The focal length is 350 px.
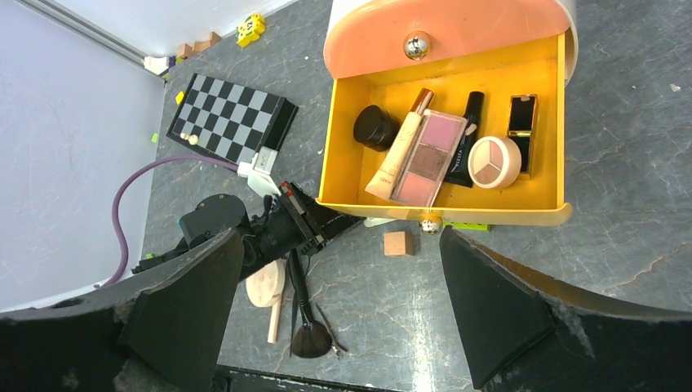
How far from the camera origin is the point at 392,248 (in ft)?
1.499

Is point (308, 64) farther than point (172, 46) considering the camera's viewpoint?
No

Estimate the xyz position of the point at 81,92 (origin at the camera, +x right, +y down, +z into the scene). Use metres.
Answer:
(-0.614, -0.244, 0.816)

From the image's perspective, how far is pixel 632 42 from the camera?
39.5cm

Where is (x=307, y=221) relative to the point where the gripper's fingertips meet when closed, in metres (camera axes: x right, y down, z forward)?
(-0.047, 0.015, 0.316)

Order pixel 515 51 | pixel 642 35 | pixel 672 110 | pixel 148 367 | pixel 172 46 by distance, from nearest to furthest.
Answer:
1. pixel 148 367
2. pixel 515 51
3. pixel 672 110
4. pixel 642 35
5. pixel 172 46

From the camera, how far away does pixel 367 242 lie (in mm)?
511

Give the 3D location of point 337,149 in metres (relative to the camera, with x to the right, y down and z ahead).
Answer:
(-0.007, -0.052, 0.385)

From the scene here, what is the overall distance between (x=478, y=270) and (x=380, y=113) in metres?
0.295

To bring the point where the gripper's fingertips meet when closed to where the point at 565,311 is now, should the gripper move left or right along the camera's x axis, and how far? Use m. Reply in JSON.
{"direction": "right", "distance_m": 0.044}

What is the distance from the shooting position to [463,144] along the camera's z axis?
0.351 meters

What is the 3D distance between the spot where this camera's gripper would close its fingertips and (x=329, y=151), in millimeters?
234

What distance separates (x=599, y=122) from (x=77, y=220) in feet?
3.179

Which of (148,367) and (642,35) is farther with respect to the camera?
(642,35)

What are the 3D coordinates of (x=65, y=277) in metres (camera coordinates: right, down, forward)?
(-0.594, 0.171, 0.745)

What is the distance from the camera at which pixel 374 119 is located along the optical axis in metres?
0.387

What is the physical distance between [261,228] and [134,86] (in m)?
0.740

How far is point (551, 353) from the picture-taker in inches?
2.79

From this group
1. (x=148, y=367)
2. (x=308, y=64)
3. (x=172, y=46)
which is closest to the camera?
(x=148, y=367)

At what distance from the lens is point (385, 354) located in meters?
0.460

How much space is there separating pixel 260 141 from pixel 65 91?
52.7 centimetres

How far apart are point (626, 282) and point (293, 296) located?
16.68 inches

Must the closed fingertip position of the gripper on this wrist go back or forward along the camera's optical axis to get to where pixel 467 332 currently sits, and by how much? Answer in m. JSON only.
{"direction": "back", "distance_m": 0.030}

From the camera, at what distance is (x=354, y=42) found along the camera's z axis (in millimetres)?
314

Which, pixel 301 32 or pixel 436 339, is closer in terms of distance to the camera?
pixel 436 339

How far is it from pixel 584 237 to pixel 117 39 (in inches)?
41.90

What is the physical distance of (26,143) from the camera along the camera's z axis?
71.7 cm
